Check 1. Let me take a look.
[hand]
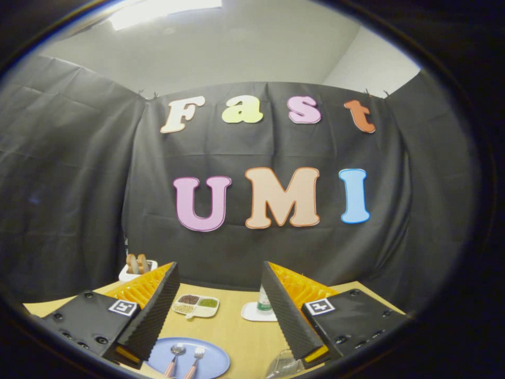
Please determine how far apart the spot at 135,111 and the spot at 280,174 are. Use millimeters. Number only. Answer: 1160
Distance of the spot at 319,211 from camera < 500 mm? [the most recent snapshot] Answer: no
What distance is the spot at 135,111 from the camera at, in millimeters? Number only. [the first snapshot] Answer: 949
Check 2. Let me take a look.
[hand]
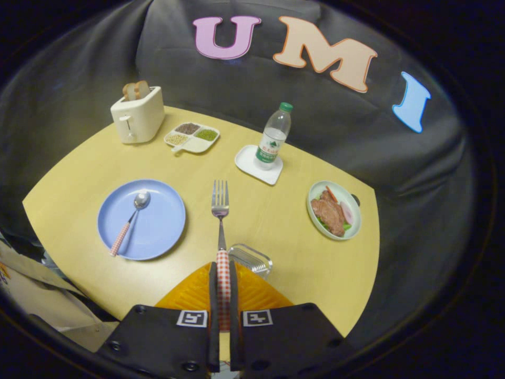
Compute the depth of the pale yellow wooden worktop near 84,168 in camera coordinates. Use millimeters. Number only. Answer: 364
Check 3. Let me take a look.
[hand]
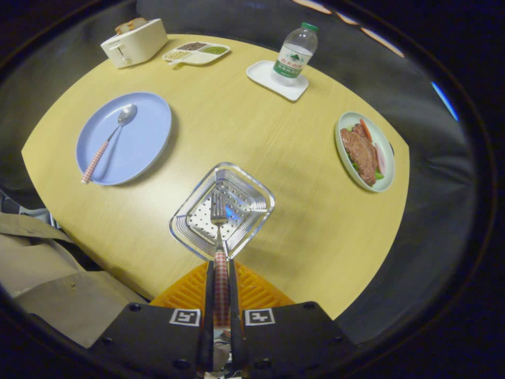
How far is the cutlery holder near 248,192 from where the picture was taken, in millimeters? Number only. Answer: 268
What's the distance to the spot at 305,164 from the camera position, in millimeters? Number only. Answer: 315
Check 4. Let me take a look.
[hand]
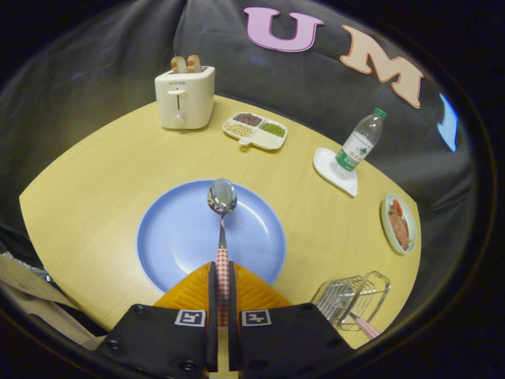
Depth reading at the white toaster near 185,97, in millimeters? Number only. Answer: 316
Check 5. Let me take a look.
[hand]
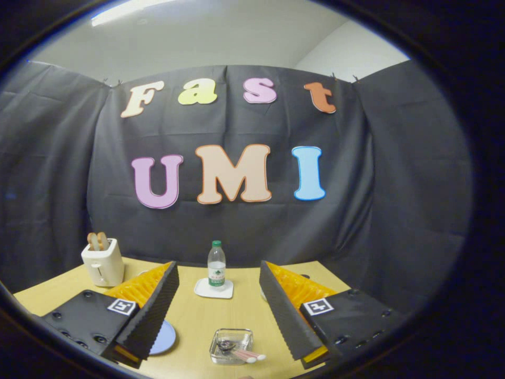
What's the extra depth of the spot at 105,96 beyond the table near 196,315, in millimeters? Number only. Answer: 381
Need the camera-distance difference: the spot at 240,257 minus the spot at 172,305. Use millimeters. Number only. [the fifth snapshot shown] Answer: 417
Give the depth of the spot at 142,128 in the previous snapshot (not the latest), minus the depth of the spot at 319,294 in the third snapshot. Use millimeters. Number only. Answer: 98
